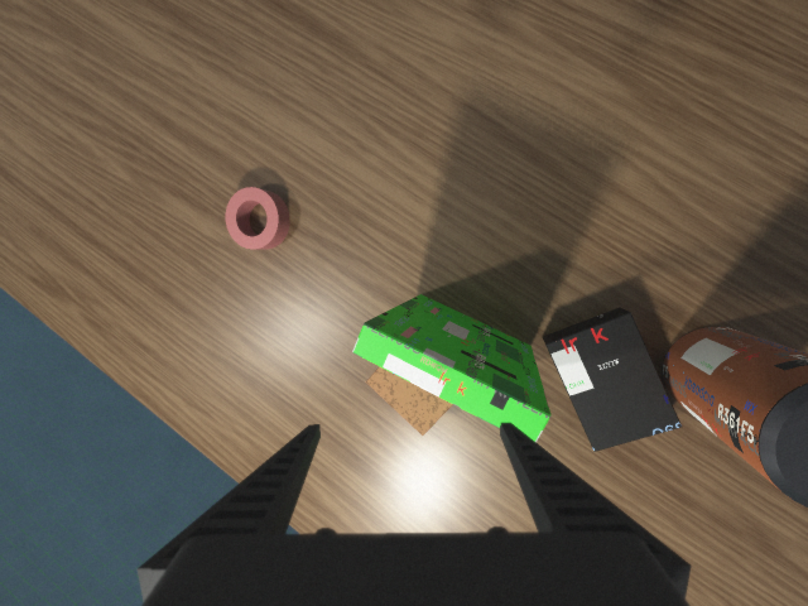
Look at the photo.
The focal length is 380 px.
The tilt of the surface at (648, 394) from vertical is 90°.
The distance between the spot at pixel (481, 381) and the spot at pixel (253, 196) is 10.5 in.
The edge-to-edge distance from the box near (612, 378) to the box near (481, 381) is 0.4 in.
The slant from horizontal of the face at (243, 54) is 0°.
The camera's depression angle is 74°.
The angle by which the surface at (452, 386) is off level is 0°.
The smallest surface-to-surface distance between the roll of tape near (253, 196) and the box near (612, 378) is 9.6 in.
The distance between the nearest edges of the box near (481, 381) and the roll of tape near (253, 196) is 5.4 in.
